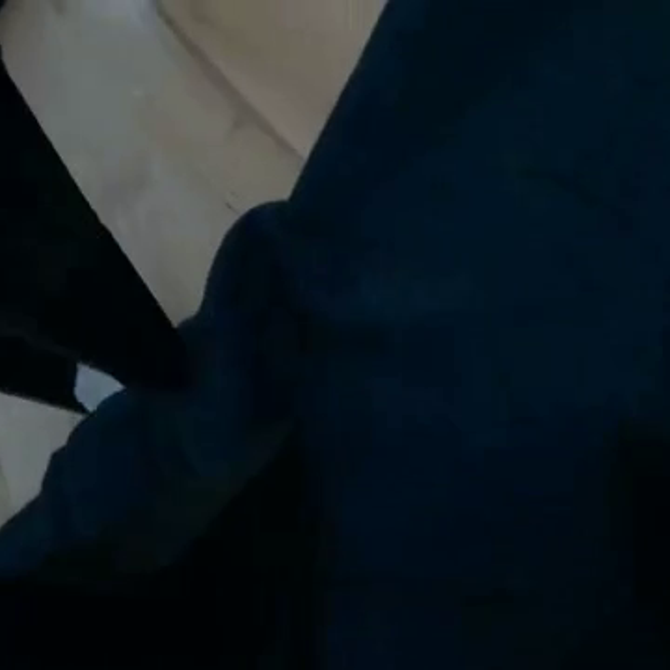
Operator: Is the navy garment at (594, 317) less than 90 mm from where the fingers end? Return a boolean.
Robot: true
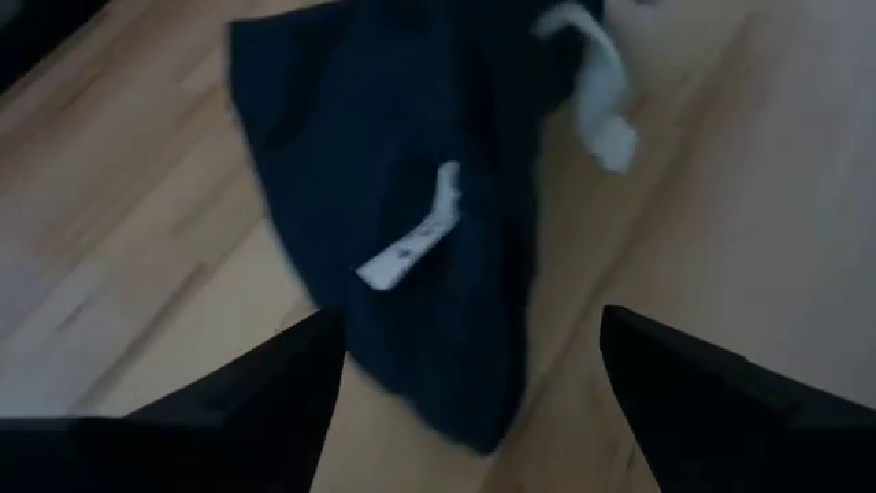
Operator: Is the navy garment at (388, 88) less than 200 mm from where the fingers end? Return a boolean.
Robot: true
